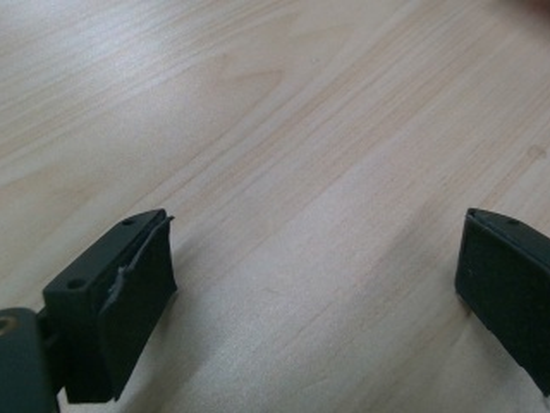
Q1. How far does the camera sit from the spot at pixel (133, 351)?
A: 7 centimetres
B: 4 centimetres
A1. A

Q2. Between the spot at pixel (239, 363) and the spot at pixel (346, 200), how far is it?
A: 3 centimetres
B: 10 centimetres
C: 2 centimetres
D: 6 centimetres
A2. D

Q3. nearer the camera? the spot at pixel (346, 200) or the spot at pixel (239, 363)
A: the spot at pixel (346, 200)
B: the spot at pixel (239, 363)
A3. B

